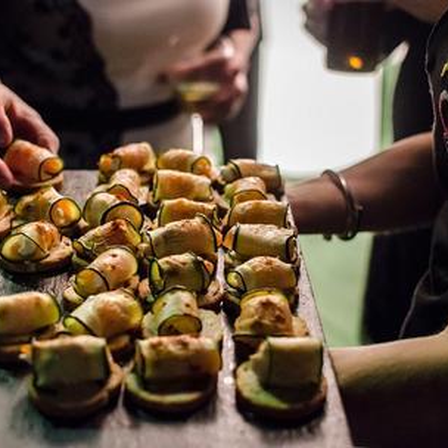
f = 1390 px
| real length of the toasted bread round near column 77, row 398 | 50 mm |
| physical length of the rolled zucchini slice near column 176, row 358 | 49 mm |
| the zucchini-wrapped appetizer near column 72, row 378 width (real) | 47 mm |
